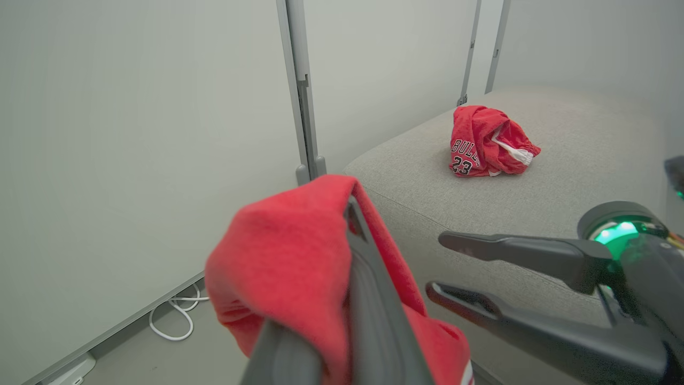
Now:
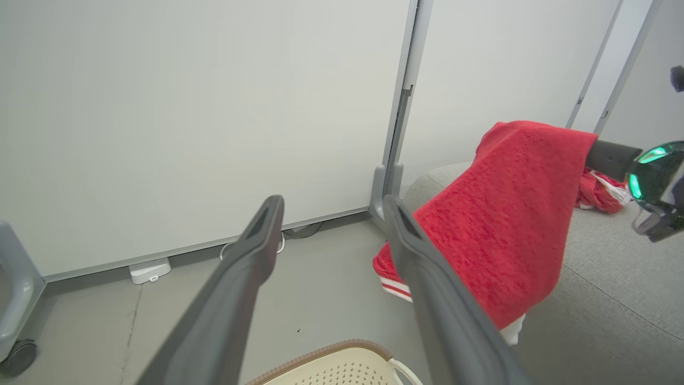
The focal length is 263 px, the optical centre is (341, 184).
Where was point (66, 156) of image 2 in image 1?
out of view
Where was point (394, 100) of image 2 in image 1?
[292, 95]
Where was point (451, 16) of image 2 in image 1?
out of view
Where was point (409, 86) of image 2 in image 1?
[304, 77]
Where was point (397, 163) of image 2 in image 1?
[317, 158]
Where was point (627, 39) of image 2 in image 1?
out of view
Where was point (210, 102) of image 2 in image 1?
[54, 169]
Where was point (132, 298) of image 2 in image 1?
out of view
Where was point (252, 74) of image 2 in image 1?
[98, 118]
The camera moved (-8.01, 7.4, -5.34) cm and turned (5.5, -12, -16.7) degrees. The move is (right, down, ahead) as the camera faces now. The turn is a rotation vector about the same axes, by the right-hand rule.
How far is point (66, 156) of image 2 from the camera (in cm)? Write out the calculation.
In image 1: out of view, so can't triangulate
Estimated depth ≈ 48.5 cm
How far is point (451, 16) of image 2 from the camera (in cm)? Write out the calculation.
In image 1: out of view, so can't triangulate
Estimated depth ≈ 72.9 cm
